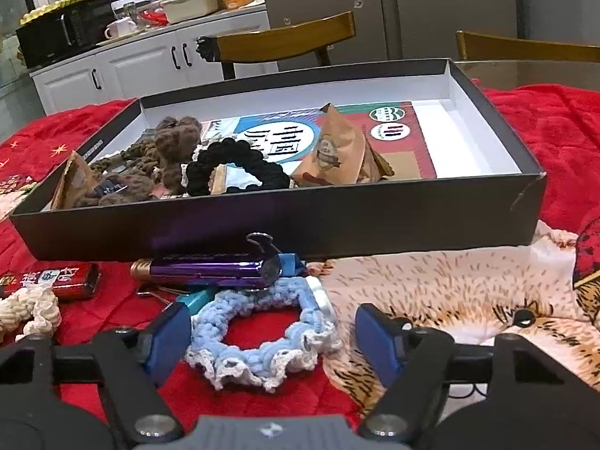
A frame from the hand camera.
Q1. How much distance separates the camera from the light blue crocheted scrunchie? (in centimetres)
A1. It's 14.4 cm away.

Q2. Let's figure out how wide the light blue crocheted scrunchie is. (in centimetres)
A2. Maybe 5.5 cm.

